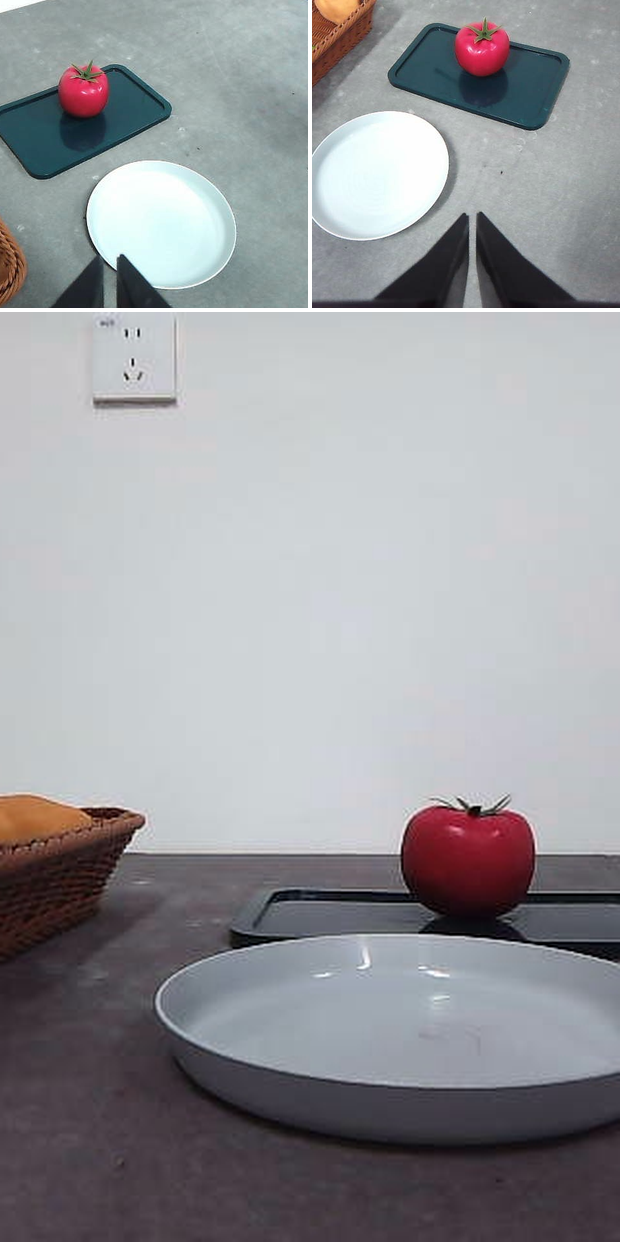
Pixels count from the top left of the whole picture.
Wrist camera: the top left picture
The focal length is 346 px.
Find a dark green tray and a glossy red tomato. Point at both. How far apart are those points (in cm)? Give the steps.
Dark green tray: at (37, 132), depth ~ 53.2 cm
Glossy red tomato: at (83, 90), depth ~ 51.3 cm
Difference across the image ~ 9.4 cm
Depth difference = 53.2 - 51.3 = 1.9 cm
Straight-line distance = sqrt(difference across the image**2 + depth difference**2) = sqrt(9.4**2 + 1.9**2) = 9.6 cm
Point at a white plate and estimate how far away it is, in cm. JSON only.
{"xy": [160, 223], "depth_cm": 44.7}
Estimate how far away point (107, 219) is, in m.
0.444
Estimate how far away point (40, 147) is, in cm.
51.2
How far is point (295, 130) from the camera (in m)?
0.584
